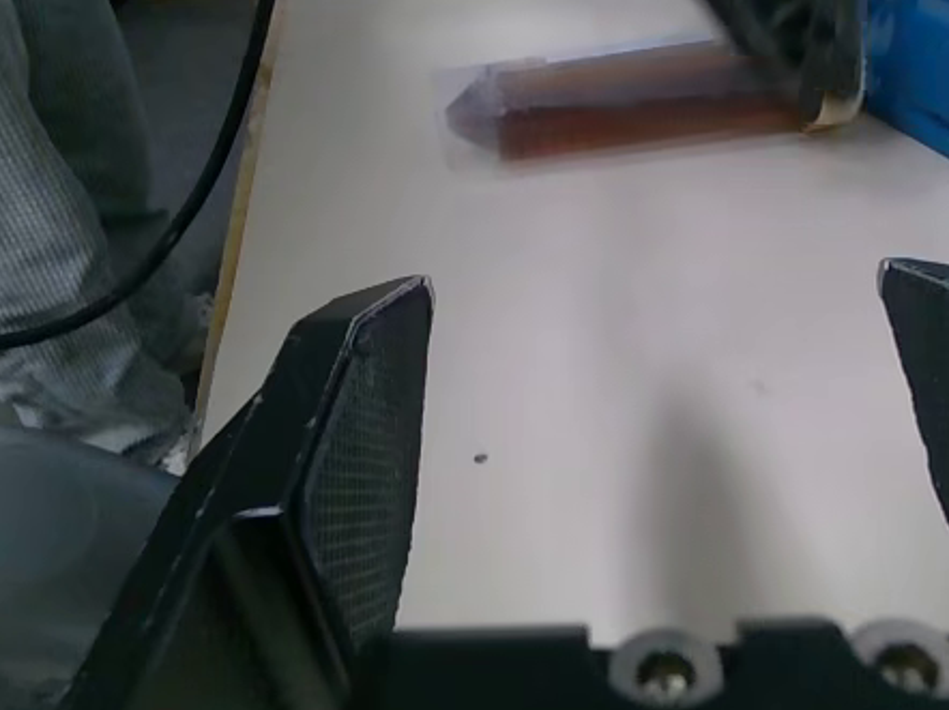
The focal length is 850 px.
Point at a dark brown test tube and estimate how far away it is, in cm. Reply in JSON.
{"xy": [615, 104], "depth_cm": 21.2}
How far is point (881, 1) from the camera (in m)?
0.216
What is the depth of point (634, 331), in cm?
18.5
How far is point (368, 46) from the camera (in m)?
0.272
